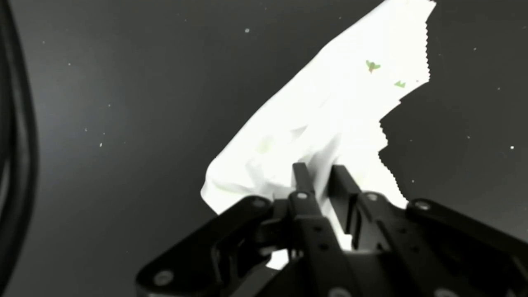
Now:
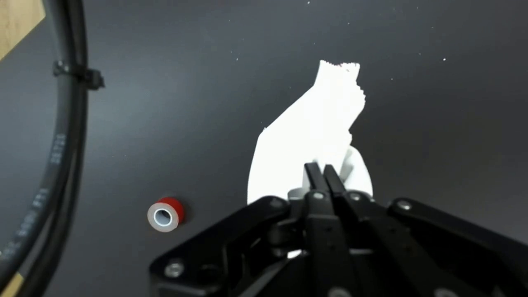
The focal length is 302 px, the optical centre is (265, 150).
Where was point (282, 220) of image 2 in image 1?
on the gripper
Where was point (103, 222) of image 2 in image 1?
out of view
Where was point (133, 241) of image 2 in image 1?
out of view
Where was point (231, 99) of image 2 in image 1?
[102, 217]
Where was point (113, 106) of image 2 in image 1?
out of view
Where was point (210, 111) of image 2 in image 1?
[62, 237]
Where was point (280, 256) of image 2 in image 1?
on the gripper
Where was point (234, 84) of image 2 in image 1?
[103, 190]
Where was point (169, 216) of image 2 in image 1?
out of view
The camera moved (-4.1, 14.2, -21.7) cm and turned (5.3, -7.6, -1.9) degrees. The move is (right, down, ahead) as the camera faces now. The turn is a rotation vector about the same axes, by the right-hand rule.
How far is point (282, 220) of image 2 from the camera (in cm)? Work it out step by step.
Match in image 1: it moves with the camera, so can't triangulate
Depth: about 11.8 cm
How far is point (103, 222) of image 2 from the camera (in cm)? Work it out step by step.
Match in image 1: out of view, so can't triangulate
Depth: about 53.1 cm
